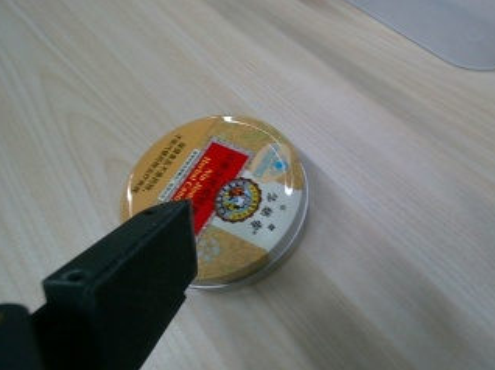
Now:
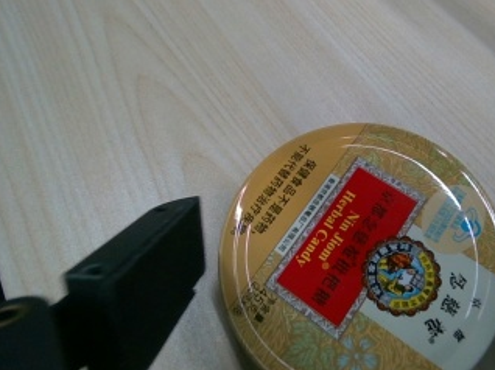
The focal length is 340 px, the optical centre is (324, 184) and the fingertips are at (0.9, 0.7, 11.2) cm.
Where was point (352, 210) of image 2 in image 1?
[208, 167]
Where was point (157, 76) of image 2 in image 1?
[84, 111]
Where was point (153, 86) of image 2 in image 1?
[81, 118]
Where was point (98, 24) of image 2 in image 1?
[36, 80]
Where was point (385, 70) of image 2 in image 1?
[251, 85]
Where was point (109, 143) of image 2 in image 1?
[48, 162]
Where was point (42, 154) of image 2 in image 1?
out of view
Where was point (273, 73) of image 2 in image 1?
[171, 98]
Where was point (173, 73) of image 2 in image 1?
[96, 107]
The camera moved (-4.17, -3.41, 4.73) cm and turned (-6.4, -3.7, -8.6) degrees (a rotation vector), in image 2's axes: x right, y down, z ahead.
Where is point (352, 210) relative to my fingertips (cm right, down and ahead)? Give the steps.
Same point in image 1: (208, 167)
Lens distortion: small
Corrected for the turn = (208, 167) rotated by (6.4, 3.7, 8.6) degrees = (237, 114)
Parallax in x = 237 - 352 = -115 px
Pixels from centre = 237 - 324 = -87 px
Depth = (focal length · move right - pixels from centre · move ahead) / parallax = (340 · (-4.17) - (-87) · 4.73) / (-115) = (-1417.8 - (-411.51)) / (-115) = -1006.29 / (-115) = 8.8 cm
Right of the camera = (x - centre x) · depth / focal length = (352 - 324) · 8.8 / 340 = 0.7 cm
Down from the camera = (y - centre y) · depth / focal length = (210 - 184) · 8.8 / 340 = 0.7 cm
Offset = (right, down, depth) - fingertips = (0.7, 0.7, 8.8) - (0.9, 0.7, 11.2) = (-0.2, 0.0, -2.4) cm
Is that point where the fingertips would close? yes
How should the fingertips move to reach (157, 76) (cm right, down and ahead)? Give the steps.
Same point in image 1: (84, 111)
Lens distortion: small
Corrected for the turn = (84, 111) rotated by (6.4, 3.7, 8.6) degrees = (124, 40)
Parallax in y = 40 - 76 = -36 px
Pixels from centre = 40 - 184 = -144 px
Depth = (focal length · move down - pixels from centre · move ahead) / parallax = (340 · (-3.41) - (-144) · 4.73) / (-36) = (-1159.4 - (-681.12)) / (-36) = -478.28 / (-36) = 13.3 cm
Right of the camera = (x - centre x) · depth / focal length = (157 - 324) · 13.3 / 340 = -6.5 cm
Down from the camera = (y - centre y) · depth / focal length = (76 - 184) · 13.3 / 340 = -4.2 cm
Offset = (right, down, depth) - fingertips = (-6.5, -4.2, 13.3) - (0.9, 0.7, 11.2) = (-7.4, -4.9, 2.1) cm
Is that point where the fingertips would close? no
